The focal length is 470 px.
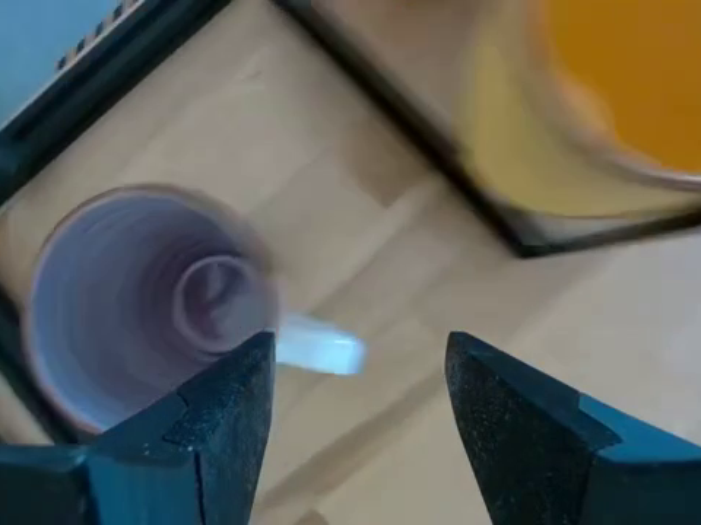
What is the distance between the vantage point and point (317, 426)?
0.248 meters

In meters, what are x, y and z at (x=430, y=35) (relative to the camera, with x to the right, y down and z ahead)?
(0.043, -0.124, 0.261)

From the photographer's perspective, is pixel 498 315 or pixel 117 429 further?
pixel 498 315

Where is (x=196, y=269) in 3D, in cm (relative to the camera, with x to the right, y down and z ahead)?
(-8.0, 0.3, 24.1)

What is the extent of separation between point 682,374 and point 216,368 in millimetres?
259

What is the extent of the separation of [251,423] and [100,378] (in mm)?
118

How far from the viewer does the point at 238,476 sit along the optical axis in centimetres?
7.4

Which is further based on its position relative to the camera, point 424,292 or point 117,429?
point 424,292

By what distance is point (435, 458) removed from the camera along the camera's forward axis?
0.811 feet

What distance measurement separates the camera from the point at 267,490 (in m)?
0.245

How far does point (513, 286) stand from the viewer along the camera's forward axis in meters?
0.254

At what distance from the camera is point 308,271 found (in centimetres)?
25.4

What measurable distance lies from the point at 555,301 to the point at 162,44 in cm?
25.5

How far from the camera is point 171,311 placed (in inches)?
9.26

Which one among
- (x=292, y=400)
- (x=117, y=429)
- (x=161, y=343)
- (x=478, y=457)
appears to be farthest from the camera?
(x=292, y=400)

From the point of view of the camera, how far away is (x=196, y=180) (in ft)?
0.845

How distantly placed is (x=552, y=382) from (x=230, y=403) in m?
0.053
